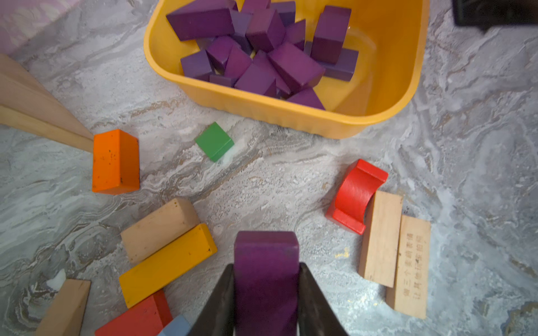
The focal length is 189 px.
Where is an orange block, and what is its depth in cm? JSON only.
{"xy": [115, 161], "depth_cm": 19.2}
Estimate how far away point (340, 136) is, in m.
0.189
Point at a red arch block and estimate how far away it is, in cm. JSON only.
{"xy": [356, 195], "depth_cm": 17.6}
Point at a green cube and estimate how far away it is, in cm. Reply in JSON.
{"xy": [215, 140], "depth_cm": 20.4}
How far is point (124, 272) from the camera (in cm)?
19.6
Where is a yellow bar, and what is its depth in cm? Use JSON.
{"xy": [167, 264], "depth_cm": 17.9}
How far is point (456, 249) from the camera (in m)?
0.175
